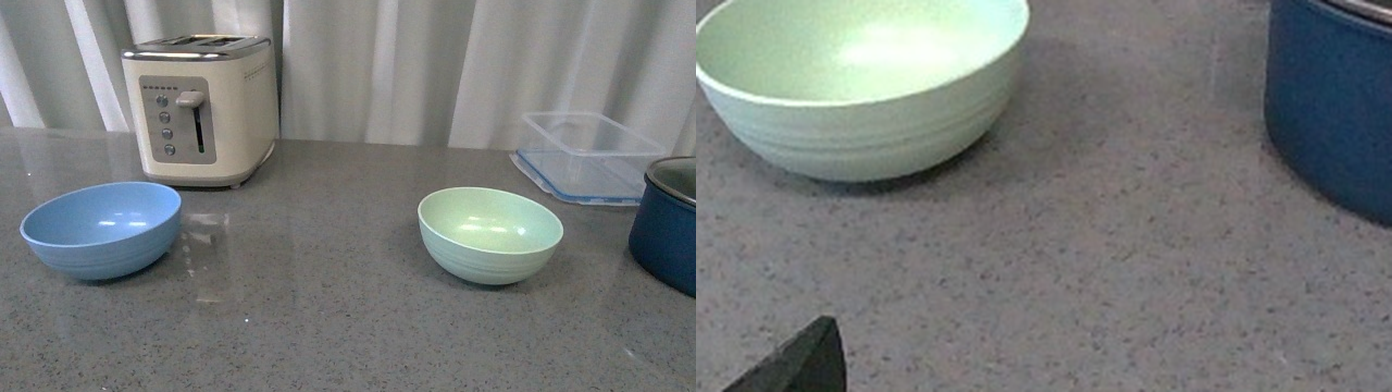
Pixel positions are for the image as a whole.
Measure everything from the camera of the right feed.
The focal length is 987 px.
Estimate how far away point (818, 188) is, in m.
0.384
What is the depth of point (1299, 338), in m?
0.312
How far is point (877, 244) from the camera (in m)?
0.354
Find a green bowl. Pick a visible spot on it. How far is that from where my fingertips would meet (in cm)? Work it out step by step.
Where the fingertips would meet: pixel (1225, 345), depth: about 10.0 cm
Green bowl: pixel (857, 68), depth: about 44.5 cm
Ahead = object depth - fingertip depth = 44.5 - 10.0 = 34.5 cm
Right of the fingertips: about -14.0 cm
Down from the fingertips: about -4.9 cm
Total distance = sqrt(ahead^2 + right^2 + down^2) = sqrt(34.5^2 + (-14.0)^2 + (-4.9)^2) = 37.6 cm
